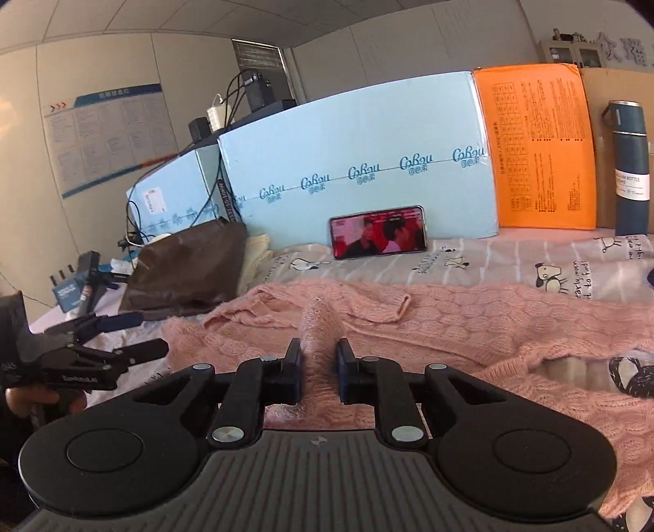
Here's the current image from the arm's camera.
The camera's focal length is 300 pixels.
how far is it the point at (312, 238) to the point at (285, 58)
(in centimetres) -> 435.7
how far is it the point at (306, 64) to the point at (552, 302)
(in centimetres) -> 464.7
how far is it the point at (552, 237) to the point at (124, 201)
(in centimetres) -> 255.6
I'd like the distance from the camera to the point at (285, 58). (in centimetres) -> 364.2
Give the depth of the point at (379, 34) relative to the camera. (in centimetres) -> 307.2
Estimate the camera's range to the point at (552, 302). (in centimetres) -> 22.6
